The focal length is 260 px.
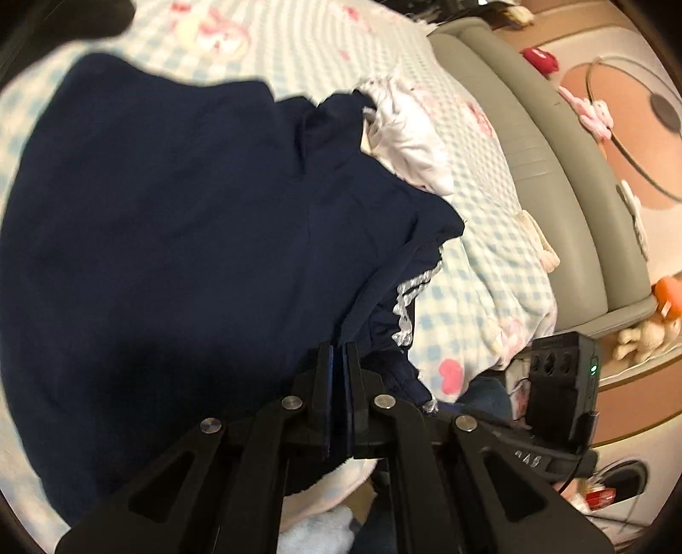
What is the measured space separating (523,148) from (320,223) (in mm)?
973

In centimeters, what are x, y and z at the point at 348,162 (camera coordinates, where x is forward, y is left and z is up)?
(21.9, -1.2, 10.9)

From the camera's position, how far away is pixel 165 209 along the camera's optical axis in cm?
12.0

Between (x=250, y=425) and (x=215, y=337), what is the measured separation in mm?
64

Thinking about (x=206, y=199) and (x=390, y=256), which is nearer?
(x=206, y=199)

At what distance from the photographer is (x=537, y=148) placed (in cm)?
66.4

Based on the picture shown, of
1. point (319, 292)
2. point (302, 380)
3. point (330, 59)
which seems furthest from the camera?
point (330, 59)

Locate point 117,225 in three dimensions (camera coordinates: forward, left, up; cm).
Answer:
(10.0, 11.4, 3.1)

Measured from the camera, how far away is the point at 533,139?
676 mm

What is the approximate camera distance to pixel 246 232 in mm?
150

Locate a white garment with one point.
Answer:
[405, 132]

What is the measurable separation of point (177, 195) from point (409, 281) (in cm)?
17.8

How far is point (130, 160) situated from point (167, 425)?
14.7 cm

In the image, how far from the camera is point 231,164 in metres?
0.153

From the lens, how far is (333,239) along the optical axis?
19.0 cm

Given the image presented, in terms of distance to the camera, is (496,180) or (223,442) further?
(496,180)

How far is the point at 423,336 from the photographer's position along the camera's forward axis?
9.46 inches

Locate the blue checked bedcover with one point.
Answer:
(298,46)

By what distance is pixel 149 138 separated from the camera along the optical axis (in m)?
0.117
